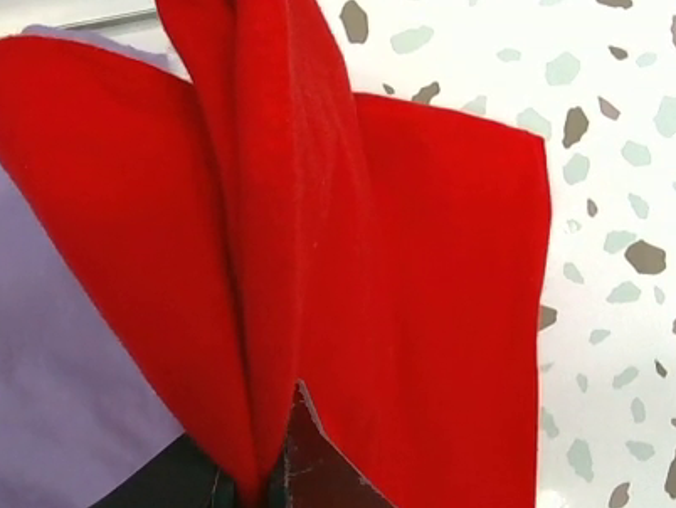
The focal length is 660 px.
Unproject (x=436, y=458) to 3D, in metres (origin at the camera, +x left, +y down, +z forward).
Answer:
(-0.041, 0.087, 0.277)

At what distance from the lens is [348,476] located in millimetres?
87

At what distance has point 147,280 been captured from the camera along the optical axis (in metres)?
0.106

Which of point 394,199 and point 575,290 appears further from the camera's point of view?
point 575,290

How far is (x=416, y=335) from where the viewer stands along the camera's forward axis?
280 mm

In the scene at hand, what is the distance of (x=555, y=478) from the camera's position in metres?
0.301

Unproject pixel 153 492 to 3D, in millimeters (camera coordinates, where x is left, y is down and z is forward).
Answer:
(23, 30, 80)

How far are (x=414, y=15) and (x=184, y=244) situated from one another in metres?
0.235

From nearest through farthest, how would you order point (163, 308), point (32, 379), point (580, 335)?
point (163, 308) < point (32, 379) < point (580, 335)

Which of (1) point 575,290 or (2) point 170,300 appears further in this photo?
(1) point 575,290

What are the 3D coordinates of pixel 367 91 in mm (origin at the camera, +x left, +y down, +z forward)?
(-13, -73, 301)

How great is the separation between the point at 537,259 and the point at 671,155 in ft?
0.289

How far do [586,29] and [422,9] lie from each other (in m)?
0.080

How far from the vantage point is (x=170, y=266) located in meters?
0.106

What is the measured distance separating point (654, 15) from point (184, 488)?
335 mm

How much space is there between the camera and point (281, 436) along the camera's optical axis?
99 millimetres

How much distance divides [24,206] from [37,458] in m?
0.097

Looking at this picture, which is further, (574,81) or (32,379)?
(574,81)

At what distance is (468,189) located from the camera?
298 mm

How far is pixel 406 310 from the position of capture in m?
0.280

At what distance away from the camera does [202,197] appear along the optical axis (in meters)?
0.112

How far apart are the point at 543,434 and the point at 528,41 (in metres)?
0.183

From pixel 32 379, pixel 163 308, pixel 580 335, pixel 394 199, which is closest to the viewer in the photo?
pixel 163 308
